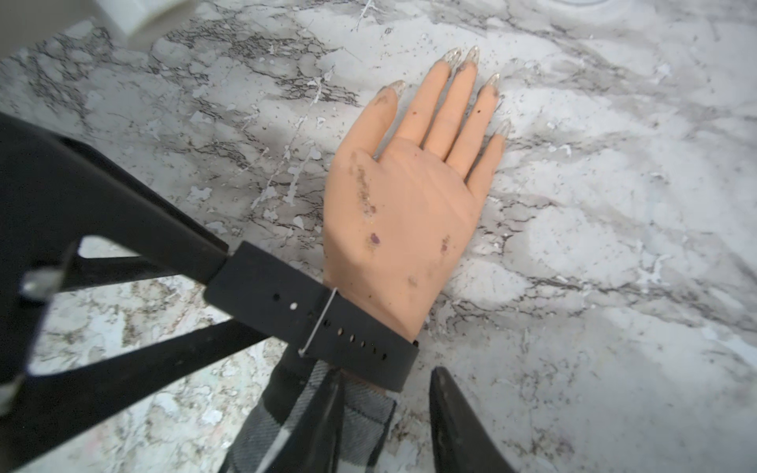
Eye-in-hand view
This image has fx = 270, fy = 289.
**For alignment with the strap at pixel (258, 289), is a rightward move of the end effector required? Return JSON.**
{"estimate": false}

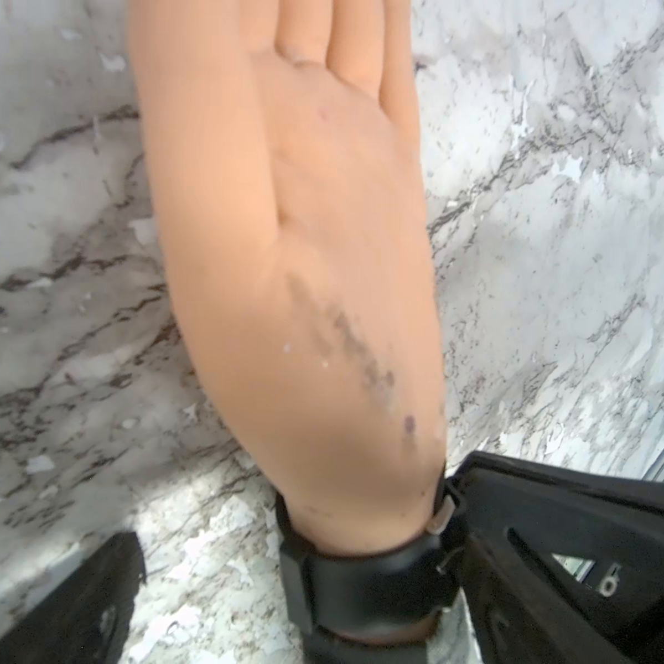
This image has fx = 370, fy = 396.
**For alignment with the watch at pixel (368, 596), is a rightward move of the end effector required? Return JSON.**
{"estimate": true}

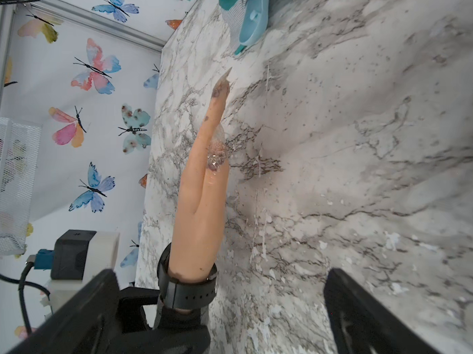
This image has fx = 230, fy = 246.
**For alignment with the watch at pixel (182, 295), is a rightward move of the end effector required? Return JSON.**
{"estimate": false}

